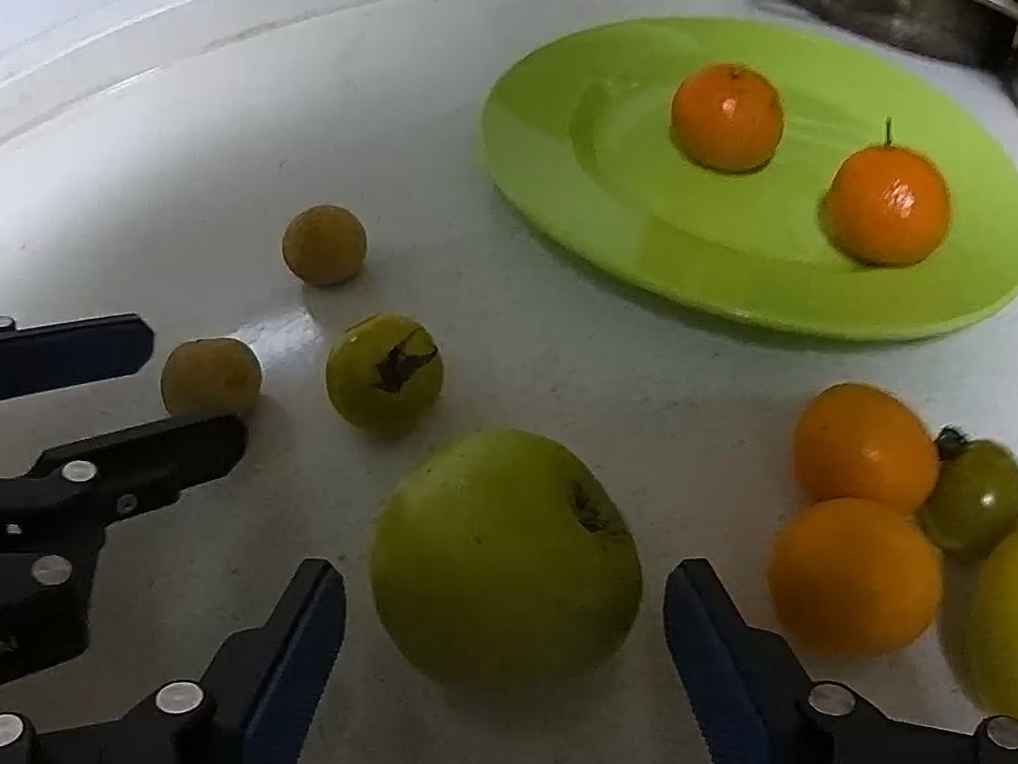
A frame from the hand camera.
Starting a slow upward pan at the bottom of the picture, which would a viewer see before the other: the yellow fruit at (x=205, y=376) or the green apple at (x=503, y=561)?
A) the yellow fruit
B) the green apple
B) the green apple
Which of the green apple at (x=503, y=561) or the yellow fruit at (x=205, y=376) would a right-to-left scan of the image pass over first?
A) the yellow fruit
B) the green apple
B) the green apple
If the image were spun a whole turn in its own plane, would the yellow fruit at (x=205, y=376) lie to the left or right of the green apple at (x=503, y=561)?
A) right
B) left
B) left
If this scene were split into depth-ordered layers for compositing, would the layer for the yellow fruit at (x=205, y=376) sit above the layer for the green apple at (x=503, y=561)?
A) yes
B) no
B) no
A gripper starting at the camera moves straight at a fixed speed. Which of the green apple at (x=503, y=561) or the yellow fruit at (x=205, y=376) takes more time to reach?
A) the yellow fruit
B) the green apple
A) the yellow fruit
